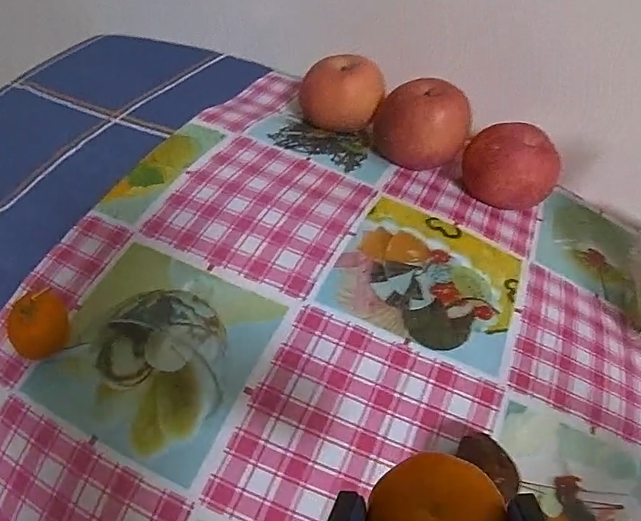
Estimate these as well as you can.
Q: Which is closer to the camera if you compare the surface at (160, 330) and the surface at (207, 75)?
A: The surface at (160, 330).
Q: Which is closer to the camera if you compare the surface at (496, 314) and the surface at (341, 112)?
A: The surface at (496, 314).
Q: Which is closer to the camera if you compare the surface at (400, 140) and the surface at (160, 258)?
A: The surface at (160, 258).
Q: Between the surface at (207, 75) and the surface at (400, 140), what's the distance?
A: 22.3 cm.
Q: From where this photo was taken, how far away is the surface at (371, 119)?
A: 38.2 cm.
